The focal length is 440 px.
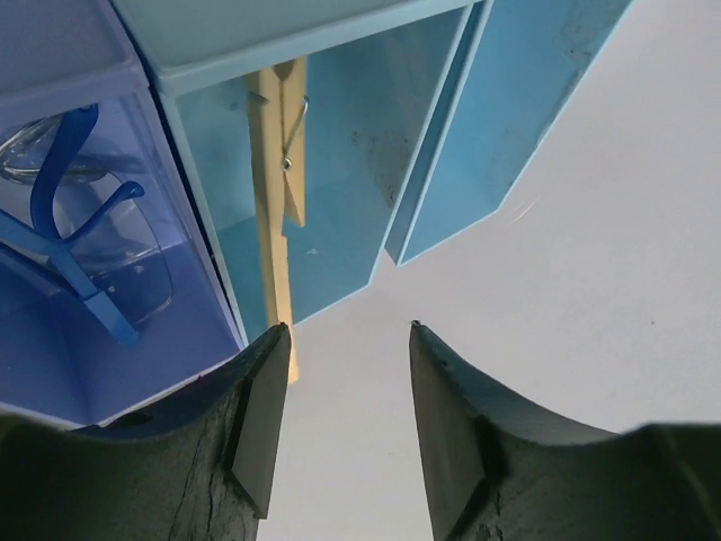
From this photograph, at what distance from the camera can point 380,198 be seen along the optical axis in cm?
18.0

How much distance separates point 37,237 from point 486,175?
209 millimetres

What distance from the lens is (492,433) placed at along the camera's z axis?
64mm

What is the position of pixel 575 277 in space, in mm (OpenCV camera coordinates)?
(156, 3, 319)

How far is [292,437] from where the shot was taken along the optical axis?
0.453 meters

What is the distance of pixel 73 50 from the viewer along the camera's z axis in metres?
0.063

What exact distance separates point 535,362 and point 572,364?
0.026 metres

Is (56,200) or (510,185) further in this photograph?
(510,185)

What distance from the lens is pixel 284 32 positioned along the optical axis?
0.247 ft

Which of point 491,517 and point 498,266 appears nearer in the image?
point 491,517

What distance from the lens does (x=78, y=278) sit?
0.153 metres

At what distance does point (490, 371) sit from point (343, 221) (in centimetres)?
19.9

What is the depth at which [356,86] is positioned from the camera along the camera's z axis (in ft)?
0.509

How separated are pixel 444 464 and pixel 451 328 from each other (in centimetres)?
28.0

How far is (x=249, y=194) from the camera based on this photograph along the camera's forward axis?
0.229m

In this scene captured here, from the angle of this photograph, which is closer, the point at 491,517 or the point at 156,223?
the point at 491,517

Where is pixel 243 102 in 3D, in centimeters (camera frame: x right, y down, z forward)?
(-4.7, -6.9, 17.6)

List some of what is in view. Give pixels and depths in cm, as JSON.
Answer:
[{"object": "wooden stick", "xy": [277, 168], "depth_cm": 14.5}]
